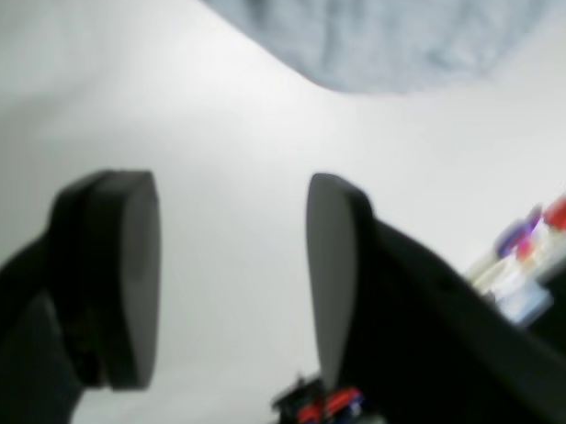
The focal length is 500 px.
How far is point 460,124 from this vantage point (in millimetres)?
370

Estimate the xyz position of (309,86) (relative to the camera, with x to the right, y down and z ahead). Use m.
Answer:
(0.012, -0.060, 0.248)

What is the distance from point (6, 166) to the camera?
0.18m

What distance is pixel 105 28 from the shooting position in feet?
0.56

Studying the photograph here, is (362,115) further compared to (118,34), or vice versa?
(362,115)

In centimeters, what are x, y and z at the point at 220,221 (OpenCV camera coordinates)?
(-3.5, 0.6, 27.4)

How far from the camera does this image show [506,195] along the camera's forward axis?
541 mm

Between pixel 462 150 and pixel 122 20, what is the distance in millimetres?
297

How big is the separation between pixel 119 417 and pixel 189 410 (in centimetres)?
7.8

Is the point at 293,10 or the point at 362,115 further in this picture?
the point at 362,115

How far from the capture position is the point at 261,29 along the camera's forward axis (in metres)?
0.20

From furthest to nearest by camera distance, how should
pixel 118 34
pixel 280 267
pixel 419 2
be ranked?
pixel 280 267, pixel 419 2, pixel 118 34

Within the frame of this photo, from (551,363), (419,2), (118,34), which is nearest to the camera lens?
(551,363)

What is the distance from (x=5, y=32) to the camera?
0.499 feet

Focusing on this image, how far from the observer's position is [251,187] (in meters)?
0.27

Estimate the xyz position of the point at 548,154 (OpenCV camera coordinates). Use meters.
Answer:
(0.260, -0.055, 0.532)

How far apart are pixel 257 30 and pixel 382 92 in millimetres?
105

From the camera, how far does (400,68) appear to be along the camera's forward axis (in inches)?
10.92

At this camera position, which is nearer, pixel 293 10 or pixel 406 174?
pixel 293 10

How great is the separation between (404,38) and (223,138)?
10.3 cm

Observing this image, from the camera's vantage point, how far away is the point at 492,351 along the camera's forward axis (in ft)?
0.22

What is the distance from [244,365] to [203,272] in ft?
0.52

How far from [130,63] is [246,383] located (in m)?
0.34
